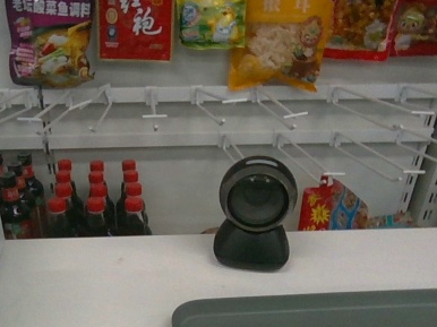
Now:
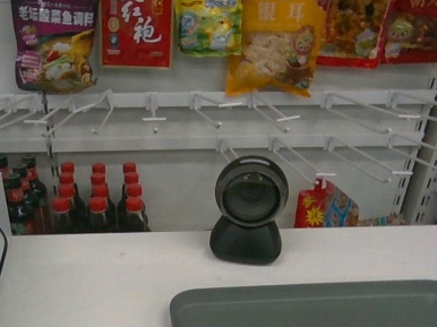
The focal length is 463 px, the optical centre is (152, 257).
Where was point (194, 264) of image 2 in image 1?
[197, 270]
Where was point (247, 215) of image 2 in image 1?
[253, 219]
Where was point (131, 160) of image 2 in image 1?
[131, 157]
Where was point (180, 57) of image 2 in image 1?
[181, 49]
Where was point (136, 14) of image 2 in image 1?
[135, 4]
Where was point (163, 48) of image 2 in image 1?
[164, 40]
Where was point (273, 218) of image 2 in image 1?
[281, 223]
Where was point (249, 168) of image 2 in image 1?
[256, 169]
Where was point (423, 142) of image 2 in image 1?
[433, 137]
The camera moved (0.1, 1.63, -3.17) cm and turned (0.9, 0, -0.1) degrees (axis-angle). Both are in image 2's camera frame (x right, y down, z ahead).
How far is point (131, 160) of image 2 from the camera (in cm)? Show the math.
In image 1: (131, 157)
Lens distortion: small
With the camera's turn undone = (131, 157) rotated by (-0.9, 0, 0.1) degrees = (131, 165)
Parallax in y = 165 − 160 = 5 px, too small to triangulate
Estimated depth ≈ 105.3 cm
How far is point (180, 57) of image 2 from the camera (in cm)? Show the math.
In image 1: (181, 49)
Lens distortion: small
With the camera's turn undone = (181, 49) rotated by (-0.9, 0, 0.1) degrees = (181, 58)
Parallax in x = 181 − 180 = 1 px, too small to triangulate
Estimated depth ≈ 95.3 cm
